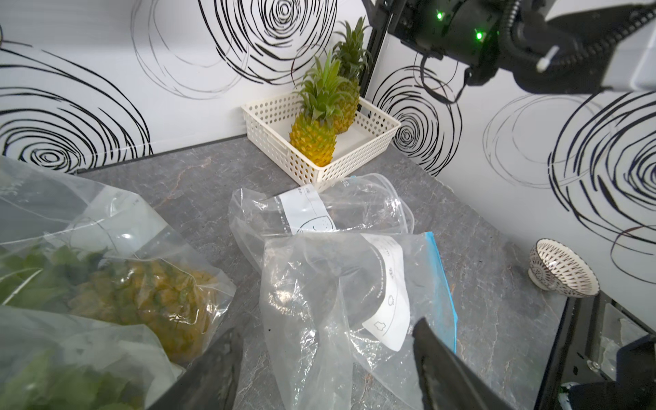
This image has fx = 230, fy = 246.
The Euclidean distance from the gripper fingertips to the pineapple seen at (149, 295) is 213 mm.
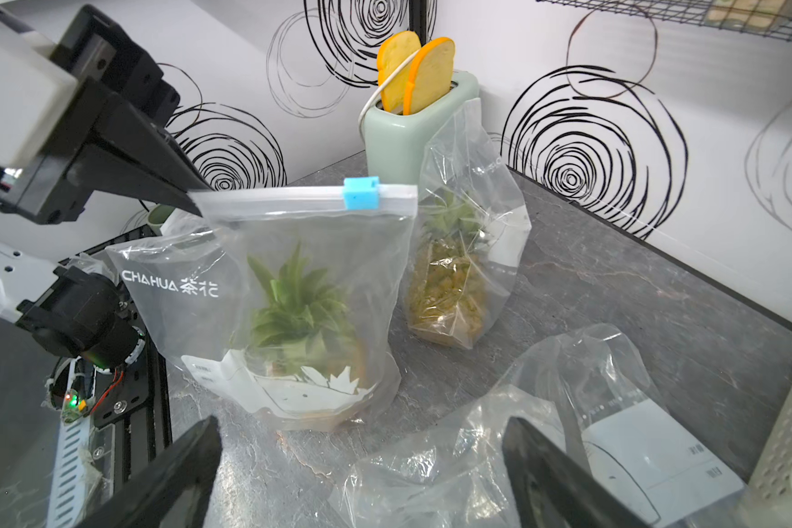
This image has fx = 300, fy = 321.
The Euclidean distance from the gripper fingertips to the blue slider seen at (361, 193) is 92 mm.
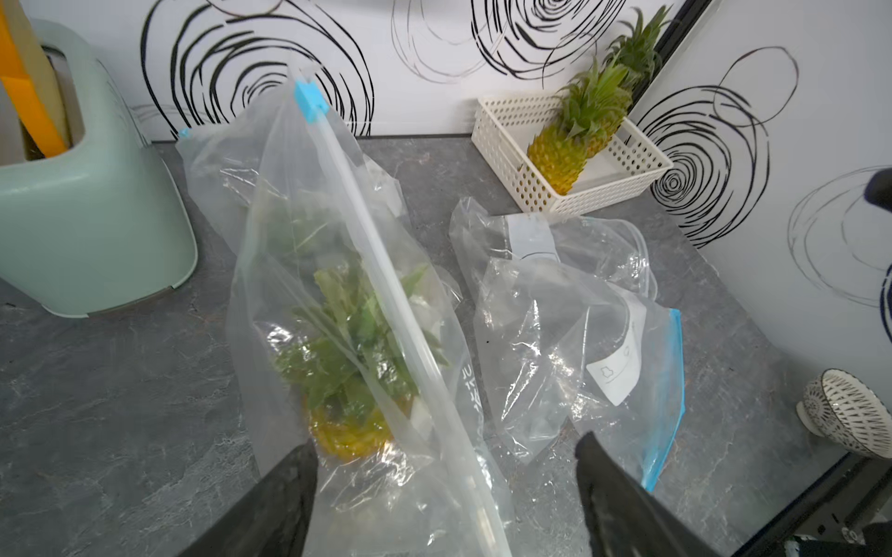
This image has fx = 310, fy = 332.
The Euclidean distance from the gripper fingertips to the slider seen at (308, 99) is 139 mm.
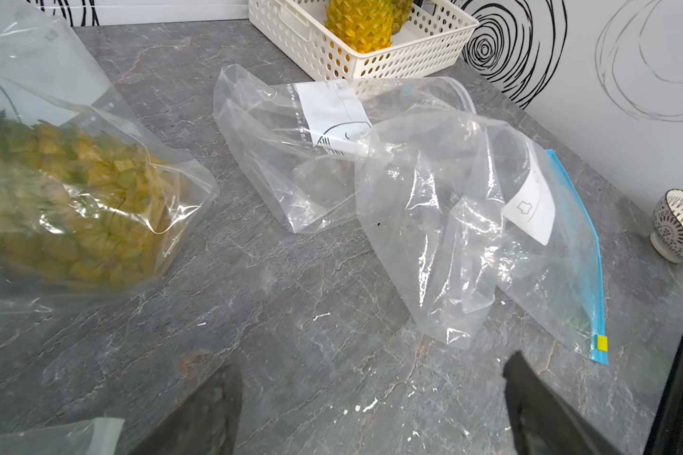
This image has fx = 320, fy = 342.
The Euclidean distance from the gripper fingertips to the pineapple seen at (49, 195) is 194 mm.
